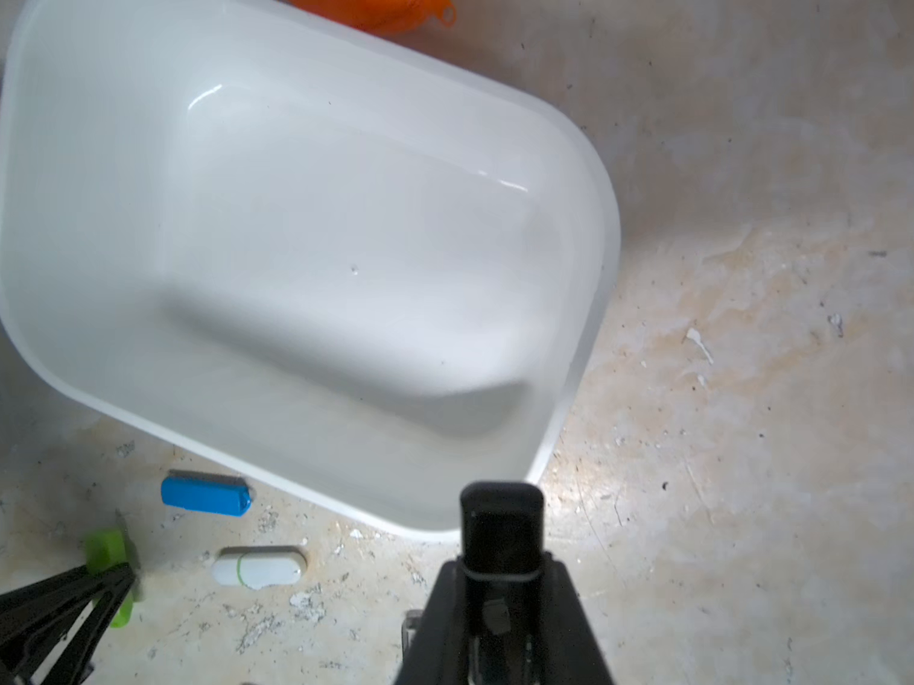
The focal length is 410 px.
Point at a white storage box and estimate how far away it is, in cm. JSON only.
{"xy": [90, 263], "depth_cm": 21.2}
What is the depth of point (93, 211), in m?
0.207
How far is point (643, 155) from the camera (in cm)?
19.7
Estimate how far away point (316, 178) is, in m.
0.211
